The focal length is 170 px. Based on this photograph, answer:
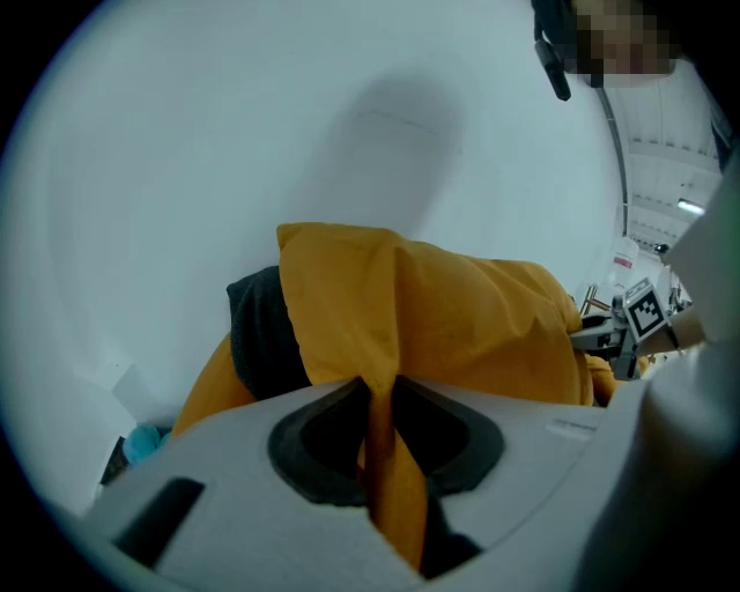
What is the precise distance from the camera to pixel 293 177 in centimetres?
21.6

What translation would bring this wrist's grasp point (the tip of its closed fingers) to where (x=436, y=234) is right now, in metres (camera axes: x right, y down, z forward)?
(0.114, -0.165, 0.211)

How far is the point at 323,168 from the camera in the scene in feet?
0.734

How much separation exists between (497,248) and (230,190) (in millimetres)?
567

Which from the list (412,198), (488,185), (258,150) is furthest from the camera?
(488,185)

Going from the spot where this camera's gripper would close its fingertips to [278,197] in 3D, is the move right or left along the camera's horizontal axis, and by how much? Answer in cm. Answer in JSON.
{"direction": "left", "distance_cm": 15.0}

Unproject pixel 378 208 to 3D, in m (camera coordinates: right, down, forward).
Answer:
(0.007, -0.137, 0.272)

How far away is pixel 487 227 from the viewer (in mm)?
354

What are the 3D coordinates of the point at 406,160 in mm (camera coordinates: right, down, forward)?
(55, -224, 253)

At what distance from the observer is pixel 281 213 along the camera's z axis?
0.754ft

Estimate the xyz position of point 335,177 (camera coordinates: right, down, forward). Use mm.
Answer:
(-58, -174, 235)

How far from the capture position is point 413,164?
0.850 ft

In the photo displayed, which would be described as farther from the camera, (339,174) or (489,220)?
(489,220)

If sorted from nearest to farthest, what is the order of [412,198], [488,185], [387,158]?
[387,158]
[412,198]
[488,185]

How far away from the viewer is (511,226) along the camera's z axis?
1.241 ft

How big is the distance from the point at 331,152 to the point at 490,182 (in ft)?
1.136

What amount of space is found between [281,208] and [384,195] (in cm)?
16.4

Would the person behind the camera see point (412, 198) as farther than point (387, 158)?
Yes

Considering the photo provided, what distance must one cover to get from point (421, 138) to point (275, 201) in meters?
0.269

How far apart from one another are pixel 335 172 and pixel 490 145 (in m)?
0.361

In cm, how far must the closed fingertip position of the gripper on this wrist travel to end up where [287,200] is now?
26.0

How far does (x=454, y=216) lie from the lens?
319 millimetres

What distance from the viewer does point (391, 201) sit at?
0.273 meters

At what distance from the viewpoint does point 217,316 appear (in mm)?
245

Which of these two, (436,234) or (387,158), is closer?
(387,158)

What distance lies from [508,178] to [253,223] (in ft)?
1.821
